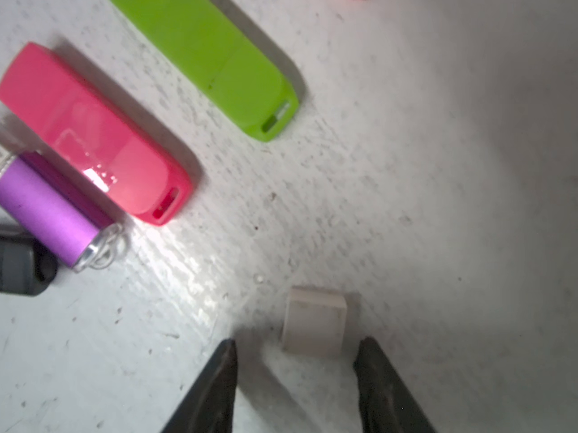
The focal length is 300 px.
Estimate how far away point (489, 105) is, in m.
0.088
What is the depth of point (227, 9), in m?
0.086
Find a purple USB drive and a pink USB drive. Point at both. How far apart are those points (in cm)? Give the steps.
Purple USB drive: pixel (10, 173), depth ≈ 8.5 cm
Pink USB drive: pixel (46, 93), depth ≈ 8.2 cm
Offset in the image plane ≈ 2.4 cm
Depth offset = 8.5 - 8.2 = 0.3 cm
Total distance = √(offset in the image plane² + depth offset²) = √(2.4² + 0.3²) = 2.4 cm
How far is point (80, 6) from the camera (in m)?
0.087
